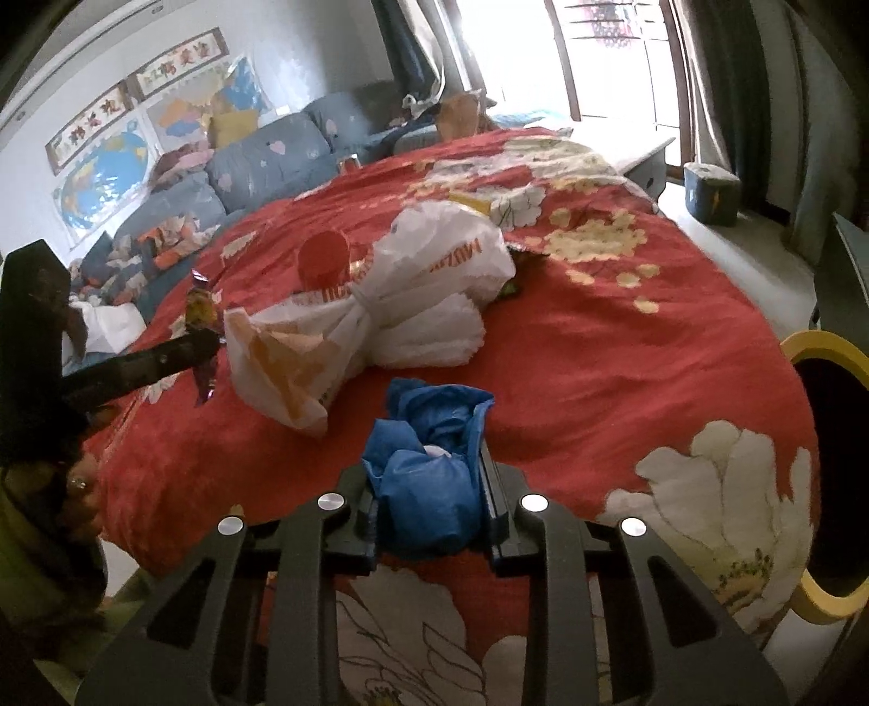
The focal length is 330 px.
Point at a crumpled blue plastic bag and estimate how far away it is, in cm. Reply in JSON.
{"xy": [426, 483], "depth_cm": 8.2}
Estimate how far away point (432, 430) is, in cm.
11.1
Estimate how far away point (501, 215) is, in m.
0.283
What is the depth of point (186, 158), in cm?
165.9
